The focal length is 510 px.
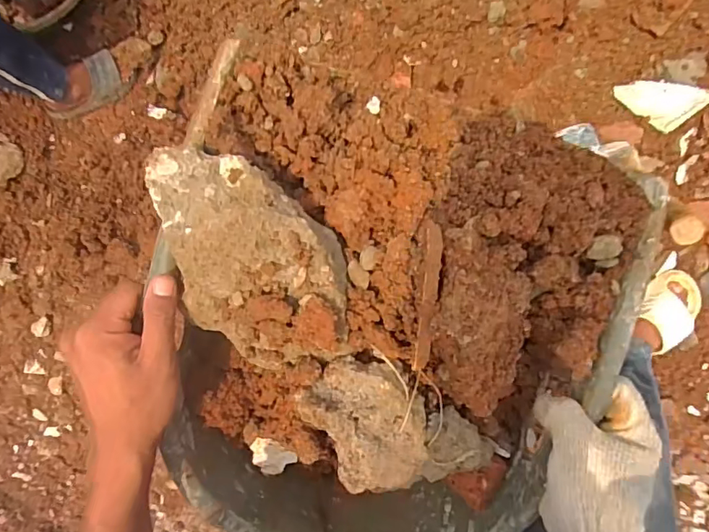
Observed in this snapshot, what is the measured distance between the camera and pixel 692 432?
3.983 ft

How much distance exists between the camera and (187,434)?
0.410 m

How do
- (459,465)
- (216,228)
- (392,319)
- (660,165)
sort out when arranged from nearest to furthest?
(216,228) → (392,319) → (459,465) → (660,165)

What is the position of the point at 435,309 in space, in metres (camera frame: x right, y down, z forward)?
(0.051, 0.028, 0.329)

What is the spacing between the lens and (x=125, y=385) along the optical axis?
31.9 cm

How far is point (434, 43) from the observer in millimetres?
1141

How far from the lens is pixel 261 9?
121.2 cm

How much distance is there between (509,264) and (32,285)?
1.370 m

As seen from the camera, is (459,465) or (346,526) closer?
(459,465)

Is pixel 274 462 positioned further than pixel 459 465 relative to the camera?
Yes

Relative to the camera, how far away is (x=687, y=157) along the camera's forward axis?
3.530 feet

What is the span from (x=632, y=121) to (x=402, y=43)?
0.494 meters

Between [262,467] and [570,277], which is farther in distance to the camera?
[262,467]

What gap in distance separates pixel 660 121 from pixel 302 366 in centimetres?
100.5

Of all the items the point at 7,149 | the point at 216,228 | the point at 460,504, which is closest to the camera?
the point at 216,228

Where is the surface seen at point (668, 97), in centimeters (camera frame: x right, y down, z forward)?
(59.4, -31.9, 103.0)

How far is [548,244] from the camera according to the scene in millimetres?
369

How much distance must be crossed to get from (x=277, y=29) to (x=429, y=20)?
1.183ft

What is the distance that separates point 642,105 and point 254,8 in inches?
34.06

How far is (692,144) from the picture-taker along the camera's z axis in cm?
106.4

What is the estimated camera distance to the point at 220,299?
0.337 metres

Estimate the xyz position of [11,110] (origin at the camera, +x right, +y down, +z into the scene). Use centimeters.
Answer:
(-88.9, -40.4, 128.9)

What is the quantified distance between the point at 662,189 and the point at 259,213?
277 millimetres
